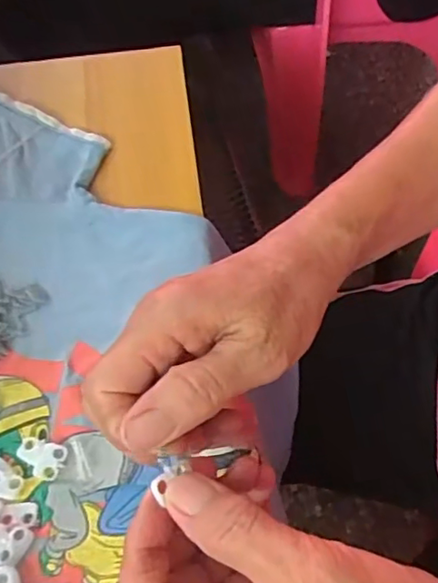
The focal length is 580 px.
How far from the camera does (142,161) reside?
0.56 metres

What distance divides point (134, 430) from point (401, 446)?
0.33 metres

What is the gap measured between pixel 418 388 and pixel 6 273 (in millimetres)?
331

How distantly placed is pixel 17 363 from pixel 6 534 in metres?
0.09

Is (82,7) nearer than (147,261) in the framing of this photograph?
No

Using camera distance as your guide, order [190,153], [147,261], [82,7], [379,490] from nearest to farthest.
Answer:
[147,261] → [379,490] → [190,153] → [82,7]

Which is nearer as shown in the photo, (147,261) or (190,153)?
(147,261)

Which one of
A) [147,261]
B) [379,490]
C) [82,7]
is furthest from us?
[82,7]

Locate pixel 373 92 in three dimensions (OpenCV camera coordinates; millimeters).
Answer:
(320, -406, 1145)

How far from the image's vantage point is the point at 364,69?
115.4cm

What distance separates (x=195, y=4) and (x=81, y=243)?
66.4 centimetres

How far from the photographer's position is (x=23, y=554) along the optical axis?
303mm

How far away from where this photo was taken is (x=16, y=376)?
35.3 centimetres

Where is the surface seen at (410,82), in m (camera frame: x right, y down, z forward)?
(0.395, -0.429, 1.139)

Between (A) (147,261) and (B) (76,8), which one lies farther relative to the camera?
(B) (76,8)

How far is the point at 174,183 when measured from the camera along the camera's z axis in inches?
23.07

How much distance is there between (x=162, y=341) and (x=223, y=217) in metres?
0.40

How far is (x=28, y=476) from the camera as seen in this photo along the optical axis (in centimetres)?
32.7

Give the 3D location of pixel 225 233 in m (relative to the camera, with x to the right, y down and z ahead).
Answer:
(0.012, -0.061, 0.628)

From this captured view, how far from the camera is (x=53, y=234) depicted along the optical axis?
398 mm

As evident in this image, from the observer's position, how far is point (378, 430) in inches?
19.19

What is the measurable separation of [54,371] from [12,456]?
0.05m

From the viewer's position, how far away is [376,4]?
0.74 metres
